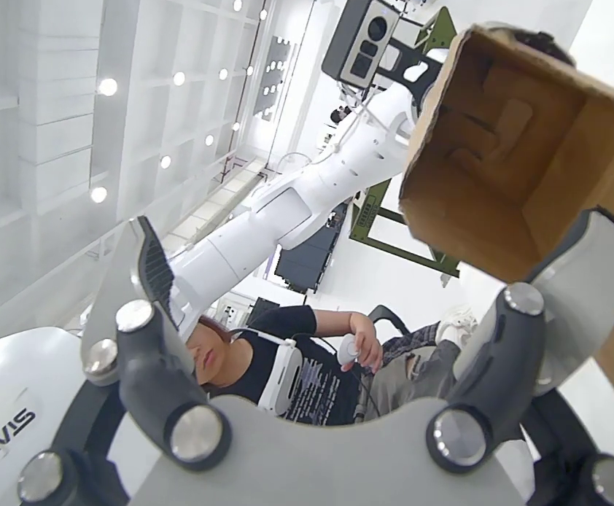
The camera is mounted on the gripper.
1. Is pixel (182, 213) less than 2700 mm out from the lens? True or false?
False
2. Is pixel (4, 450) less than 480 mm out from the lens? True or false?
True
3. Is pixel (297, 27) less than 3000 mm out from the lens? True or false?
False
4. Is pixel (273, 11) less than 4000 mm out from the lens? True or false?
False
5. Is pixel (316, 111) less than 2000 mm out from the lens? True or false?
False
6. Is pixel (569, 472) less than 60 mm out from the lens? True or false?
False
